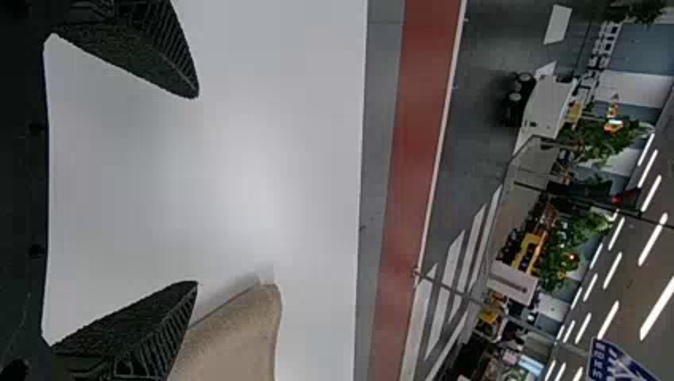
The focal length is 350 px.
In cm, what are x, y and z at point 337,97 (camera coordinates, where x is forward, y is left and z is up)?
(38.3, -0.1, 10.2)

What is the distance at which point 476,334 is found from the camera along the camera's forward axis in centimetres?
871.5

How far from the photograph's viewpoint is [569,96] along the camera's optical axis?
4237mm

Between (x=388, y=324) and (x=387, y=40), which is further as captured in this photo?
(x=388, y=324)

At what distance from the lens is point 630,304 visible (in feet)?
21.55

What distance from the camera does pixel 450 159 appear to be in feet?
11.24

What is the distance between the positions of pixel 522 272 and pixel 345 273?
779.8 centimetres

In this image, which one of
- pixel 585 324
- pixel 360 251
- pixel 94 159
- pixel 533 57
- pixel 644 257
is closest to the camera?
pixel 94 159

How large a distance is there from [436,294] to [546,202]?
10.20 meters

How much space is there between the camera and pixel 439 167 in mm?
3239

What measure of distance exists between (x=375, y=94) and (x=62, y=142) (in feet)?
6.04

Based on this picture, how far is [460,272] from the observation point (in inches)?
216.54

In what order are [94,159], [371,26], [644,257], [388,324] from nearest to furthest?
[94,159] < [371,26] < [388,324] < [644,257]

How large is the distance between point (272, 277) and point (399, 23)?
1.88m

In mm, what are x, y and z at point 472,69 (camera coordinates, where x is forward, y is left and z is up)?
(3151, -1248, 1106)

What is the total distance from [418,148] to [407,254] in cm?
110.7

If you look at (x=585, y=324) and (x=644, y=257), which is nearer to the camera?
(x=644, y=257)

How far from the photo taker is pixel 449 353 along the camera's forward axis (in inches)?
285.49

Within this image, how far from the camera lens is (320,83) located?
1.167ft

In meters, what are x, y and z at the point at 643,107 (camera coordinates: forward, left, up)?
(11.980, -10.746, 2.885)

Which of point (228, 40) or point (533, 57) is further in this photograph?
point (533, 57)

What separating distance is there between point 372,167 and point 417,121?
0.61 m

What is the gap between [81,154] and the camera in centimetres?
22.2
